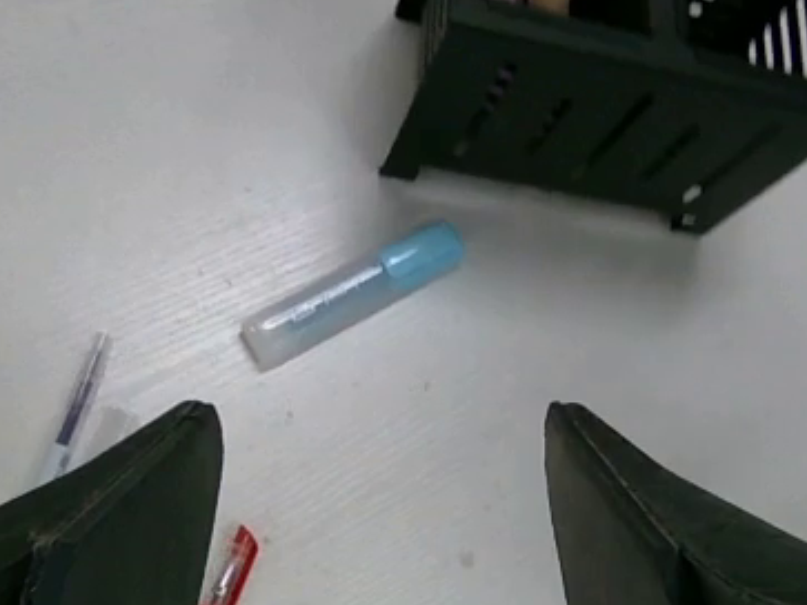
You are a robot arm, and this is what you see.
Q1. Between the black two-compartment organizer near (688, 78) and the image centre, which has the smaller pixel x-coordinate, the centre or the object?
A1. The centre

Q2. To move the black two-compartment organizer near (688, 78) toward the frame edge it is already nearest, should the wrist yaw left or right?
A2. Left

